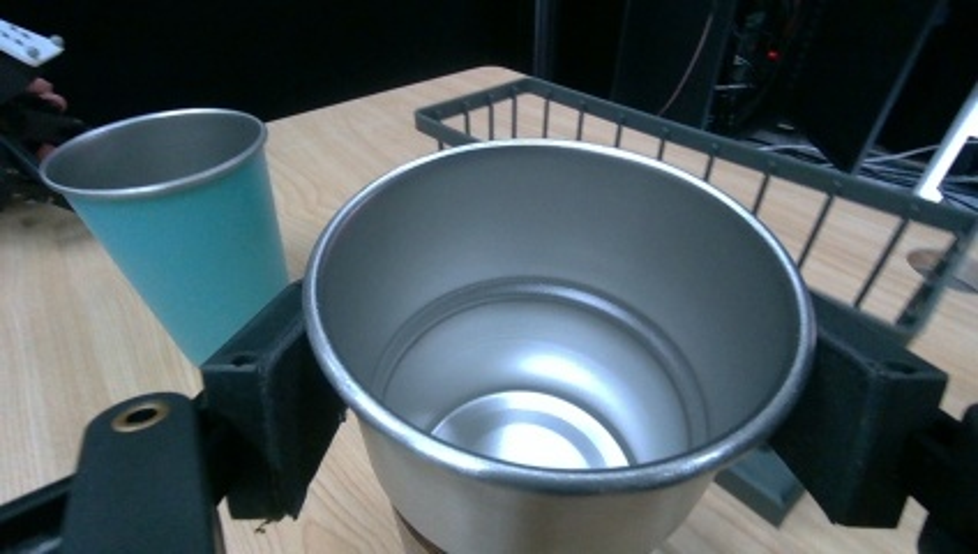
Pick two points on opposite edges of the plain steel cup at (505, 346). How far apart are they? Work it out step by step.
Actual size: about 6.6 cm
Edges: (315, 350), (813, 342)
Size in the image = sqrt((813 - 315)^2 + (350 - 342)^2) = 498 px
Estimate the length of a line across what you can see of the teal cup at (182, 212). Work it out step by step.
Actual size: about 7.6 cm
Edges: (118, 265), (262, 148)
Size in the image = sqrt((262 - 118)^2 + (265 - 148)^2) = 186 px
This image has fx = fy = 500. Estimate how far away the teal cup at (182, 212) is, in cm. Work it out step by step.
Distance from the camera = focal length * actual size / size in the image = 500 * 7.6 / 186 = 20.4 cm
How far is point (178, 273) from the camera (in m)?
0.212
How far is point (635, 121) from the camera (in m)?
0.267
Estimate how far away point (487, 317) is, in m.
0.127
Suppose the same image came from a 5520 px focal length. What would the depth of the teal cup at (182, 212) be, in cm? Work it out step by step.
Distance from the camera = focal length * actual size / size in the image = 5520 * 7.6 / 186 = 225.5 cm
